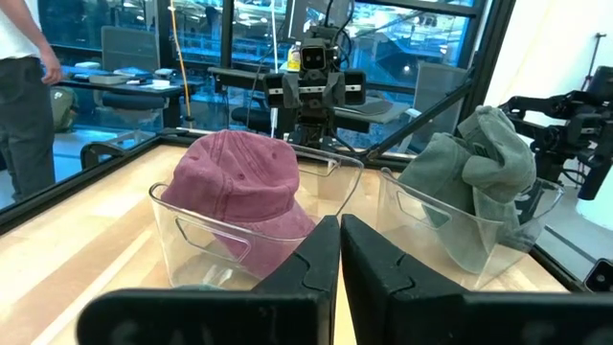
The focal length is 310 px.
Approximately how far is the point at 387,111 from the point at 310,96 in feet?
2.59

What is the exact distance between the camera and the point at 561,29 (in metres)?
2.47

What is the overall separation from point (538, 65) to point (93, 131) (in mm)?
4590

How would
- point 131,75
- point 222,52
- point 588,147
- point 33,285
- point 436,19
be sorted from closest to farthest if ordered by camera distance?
point 33,285 → point 588,147 → point 222,52 → point 131,75 → point 436,19

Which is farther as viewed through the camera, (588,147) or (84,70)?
(84,70)

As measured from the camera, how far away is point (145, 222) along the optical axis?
1.349 feet

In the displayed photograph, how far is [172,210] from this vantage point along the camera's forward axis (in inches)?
10.47

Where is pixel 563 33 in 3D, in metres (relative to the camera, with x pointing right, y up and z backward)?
(2.055, 1.154, -2.478)

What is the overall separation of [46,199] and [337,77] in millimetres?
471

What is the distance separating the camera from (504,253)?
1.255ft

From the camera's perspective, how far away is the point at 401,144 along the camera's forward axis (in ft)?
2.59

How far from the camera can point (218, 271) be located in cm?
28.9

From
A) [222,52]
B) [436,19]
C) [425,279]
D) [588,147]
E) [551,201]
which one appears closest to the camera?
[425,279]

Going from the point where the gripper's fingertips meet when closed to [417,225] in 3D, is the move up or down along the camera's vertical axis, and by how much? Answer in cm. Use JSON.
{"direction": "down", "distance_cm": 4.2}

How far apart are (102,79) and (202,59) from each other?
4.519 feet

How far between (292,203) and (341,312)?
13.1cm

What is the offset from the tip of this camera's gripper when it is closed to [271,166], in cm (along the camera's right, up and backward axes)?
(-5.5, 3.1, -26.3)

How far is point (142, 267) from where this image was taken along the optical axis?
0.33 m

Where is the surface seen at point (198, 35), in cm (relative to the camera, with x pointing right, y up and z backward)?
(-109.4, 138.6, -305.1)

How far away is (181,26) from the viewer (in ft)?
9.93

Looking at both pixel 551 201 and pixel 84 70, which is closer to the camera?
pixel 551 201

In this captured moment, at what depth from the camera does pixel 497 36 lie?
0.65 metres

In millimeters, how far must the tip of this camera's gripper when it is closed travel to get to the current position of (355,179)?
567

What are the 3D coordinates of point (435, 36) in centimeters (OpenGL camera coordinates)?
(121.8, 134.3, -297.5)

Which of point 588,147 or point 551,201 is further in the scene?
point 588,147

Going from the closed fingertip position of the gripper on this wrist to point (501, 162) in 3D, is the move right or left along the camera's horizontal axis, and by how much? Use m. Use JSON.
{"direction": "right", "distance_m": 0.193}

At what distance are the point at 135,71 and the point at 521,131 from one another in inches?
99.33
